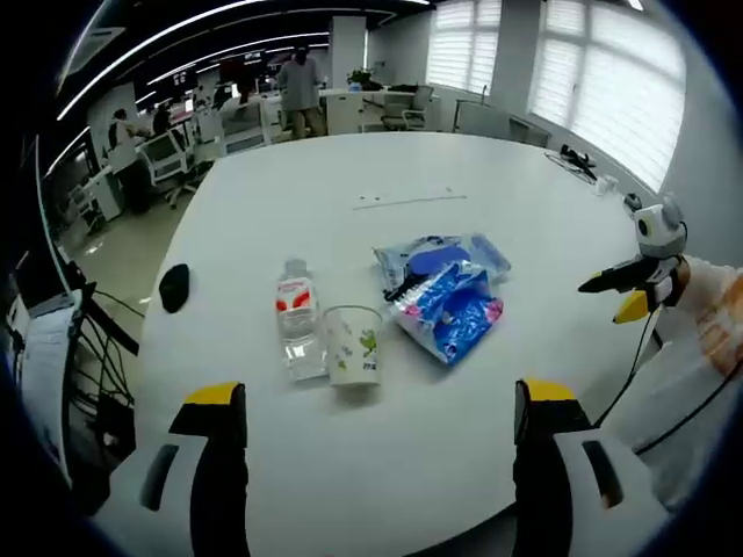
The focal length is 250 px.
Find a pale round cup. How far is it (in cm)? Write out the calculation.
Location: (352, 325)
Edge pixels: (329, 345), (376, 345)
Size in the image = 376 − 329 = 47 px
True size ≈ 4.9 cm
Distance = focal length × true size / size in the image = 250 × 4.9 / 47 = 26.1 cm
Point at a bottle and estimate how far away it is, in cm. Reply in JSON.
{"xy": [297, 308], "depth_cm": 26.9}
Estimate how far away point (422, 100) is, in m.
2.54
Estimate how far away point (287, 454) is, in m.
0.20
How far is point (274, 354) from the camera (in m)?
0.28
